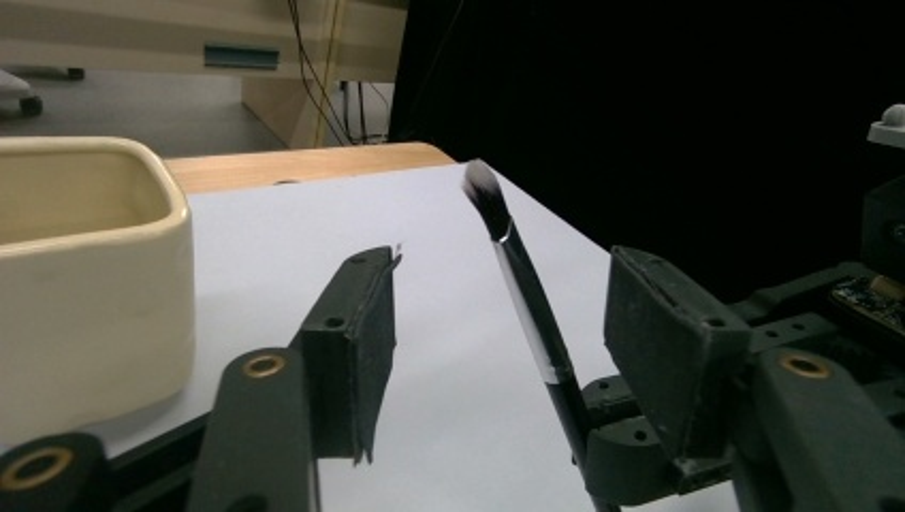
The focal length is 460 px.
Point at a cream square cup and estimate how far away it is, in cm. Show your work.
Pixel: (94, 216)
Opposite edges: (97, 137), (97, 421)
Apparent size = 421 − 137 = 284 px
Physical size ≈ 12.6 cm
Depth = focal length × physical size / apparent size = 460 × 12.6 / 284 = 20.4 cm
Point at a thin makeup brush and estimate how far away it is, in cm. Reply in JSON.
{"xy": [481, 188], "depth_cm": 8.9}
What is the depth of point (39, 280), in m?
0.15
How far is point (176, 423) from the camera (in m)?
0.22
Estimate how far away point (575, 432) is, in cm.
11.3
